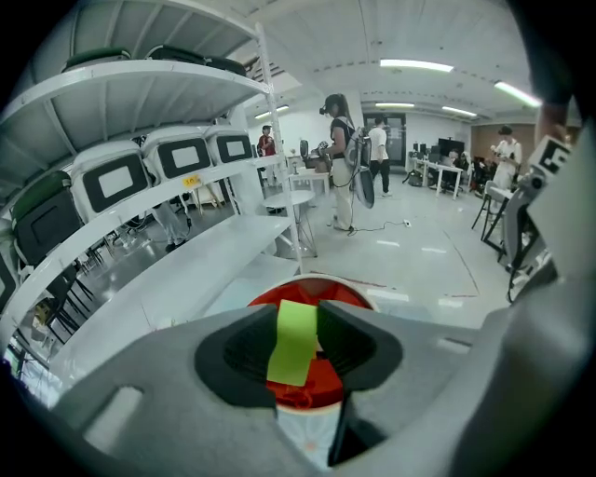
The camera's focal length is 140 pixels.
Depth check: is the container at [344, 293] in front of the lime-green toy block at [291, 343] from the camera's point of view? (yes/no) no
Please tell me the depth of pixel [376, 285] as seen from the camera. 1.08m
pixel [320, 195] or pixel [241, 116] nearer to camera pixel [241, 116]
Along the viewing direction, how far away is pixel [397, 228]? 1.70m
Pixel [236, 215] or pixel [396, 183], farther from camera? pixel [396, 183]
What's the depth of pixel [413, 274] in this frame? 1.07m
